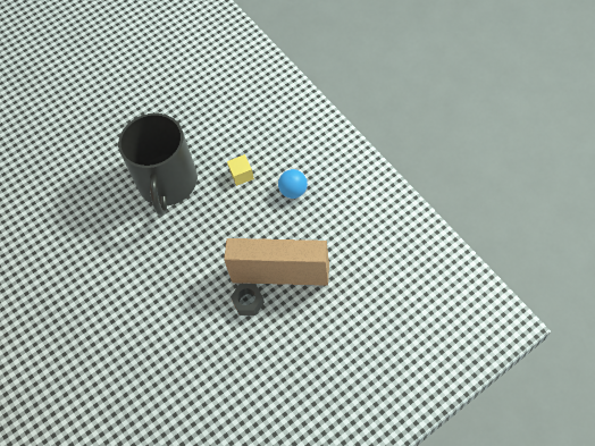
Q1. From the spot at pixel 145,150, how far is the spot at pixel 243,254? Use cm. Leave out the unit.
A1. 25.6

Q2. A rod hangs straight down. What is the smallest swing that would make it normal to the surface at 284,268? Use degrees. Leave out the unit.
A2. 90

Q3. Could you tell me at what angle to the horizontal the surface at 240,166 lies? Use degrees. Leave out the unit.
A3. 1

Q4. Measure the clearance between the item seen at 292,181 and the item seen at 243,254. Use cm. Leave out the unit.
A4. 9.6

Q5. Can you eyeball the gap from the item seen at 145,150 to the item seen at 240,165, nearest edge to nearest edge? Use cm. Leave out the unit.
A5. 4.9

